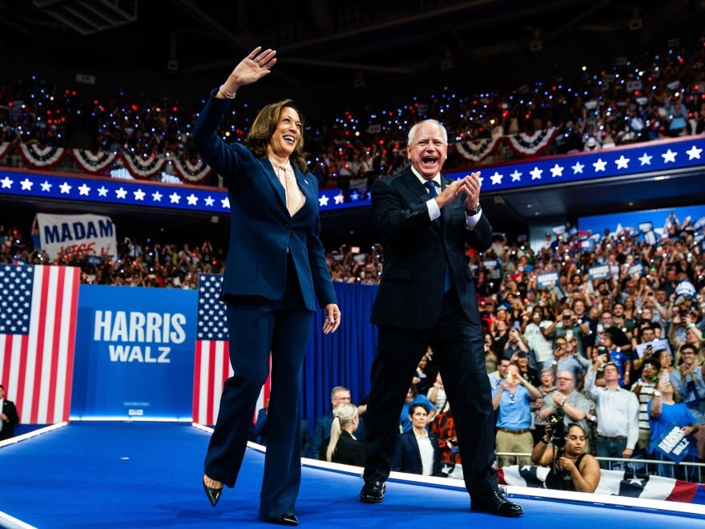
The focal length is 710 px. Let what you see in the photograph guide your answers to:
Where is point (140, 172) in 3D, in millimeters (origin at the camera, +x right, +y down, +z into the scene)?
(-4808, -2081, 16125)

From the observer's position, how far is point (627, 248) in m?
11.4

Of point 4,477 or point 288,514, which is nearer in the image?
point 288,514

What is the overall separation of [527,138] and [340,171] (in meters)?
4.48

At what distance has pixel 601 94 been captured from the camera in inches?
584

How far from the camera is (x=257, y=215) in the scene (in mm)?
2398

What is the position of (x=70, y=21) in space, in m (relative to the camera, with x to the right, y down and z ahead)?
(-6.62, -5.72, 16.72)

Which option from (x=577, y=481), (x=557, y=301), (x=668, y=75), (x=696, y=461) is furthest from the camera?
(x=668, y=75)

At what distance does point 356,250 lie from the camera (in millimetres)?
16031

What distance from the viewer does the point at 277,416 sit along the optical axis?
2359 mm

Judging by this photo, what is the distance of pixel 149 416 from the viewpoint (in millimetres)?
10211

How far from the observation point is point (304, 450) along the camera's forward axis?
272 inches

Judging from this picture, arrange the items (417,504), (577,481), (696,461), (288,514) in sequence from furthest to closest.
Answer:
(696,461) > (577,481) > (417,504) > (288,514)

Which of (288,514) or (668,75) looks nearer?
(288,514)

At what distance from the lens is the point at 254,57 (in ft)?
7.53

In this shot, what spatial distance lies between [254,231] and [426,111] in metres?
16.7

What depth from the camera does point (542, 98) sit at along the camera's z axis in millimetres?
16031

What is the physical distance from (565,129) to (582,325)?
22.0ft

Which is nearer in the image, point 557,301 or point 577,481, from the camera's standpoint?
point 577,481

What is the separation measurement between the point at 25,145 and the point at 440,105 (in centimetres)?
995

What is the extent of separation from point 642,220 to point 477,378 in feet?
44.7

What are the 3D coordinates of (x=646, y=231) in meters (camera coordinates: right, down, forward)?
(5.72, -0.65, 13.85)

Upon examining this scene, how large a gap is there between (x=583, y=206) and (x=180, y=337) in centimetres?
913
